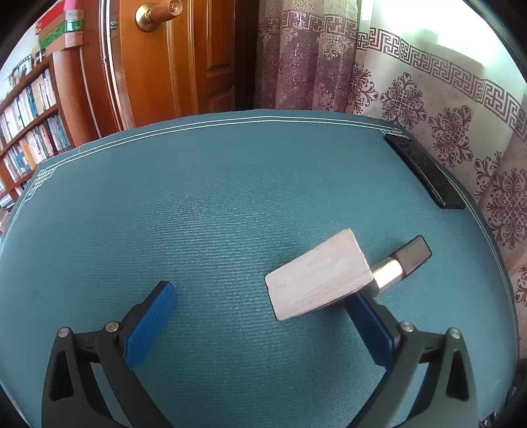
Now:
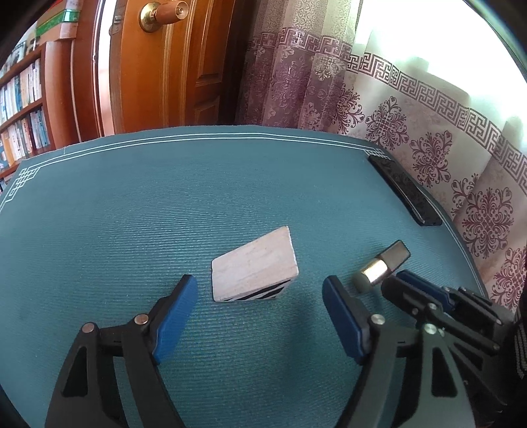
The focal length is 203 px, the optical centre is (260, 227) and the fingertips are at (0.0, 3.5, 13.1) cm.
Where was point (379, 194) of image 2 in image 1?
[398, 177]
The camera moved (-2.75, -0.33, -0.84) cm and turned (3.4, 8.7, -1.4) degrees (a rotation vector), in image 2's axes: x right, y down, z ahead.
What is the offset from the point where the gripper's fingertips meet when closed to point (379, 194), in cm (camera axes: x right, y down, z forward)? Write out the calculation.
Same point in image 1: (398, 177)
Lens distortion: too large to triangulate
Estimated depth: about 25.3 cm
Right of the camera: about 17.2 cm
Down from the camera: about -4.8 cm
From the fingertips = (right, down, depth) - fingertips = (17.2, -4.8, 25.3) - (0.0, 3.5, 13.1) = (17.2, -8.3, 12.2) cm
Would closing now pinch that exact spot? no
